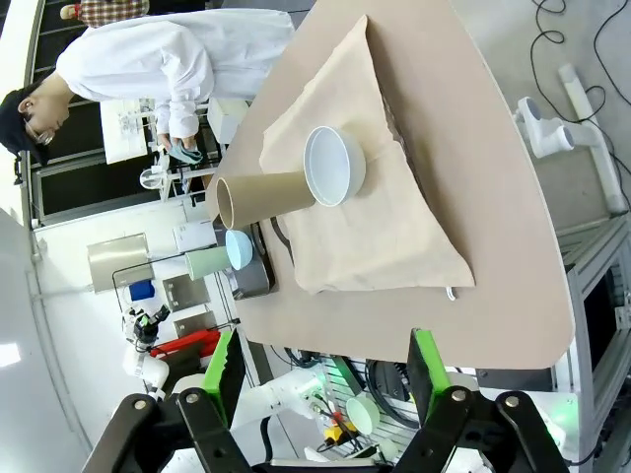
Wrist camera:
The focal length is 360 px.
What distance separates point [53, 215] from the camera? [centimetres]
~378.1 centimetres

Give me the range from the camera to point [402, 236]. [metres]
~0.454 metres

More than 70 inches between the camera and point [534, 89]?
No

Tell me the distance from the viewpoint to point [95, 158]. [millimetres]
~4143 millimetres

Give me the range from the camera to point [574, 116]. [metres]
~0.883 metres

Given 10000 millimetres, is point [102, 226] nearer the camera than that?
Yes

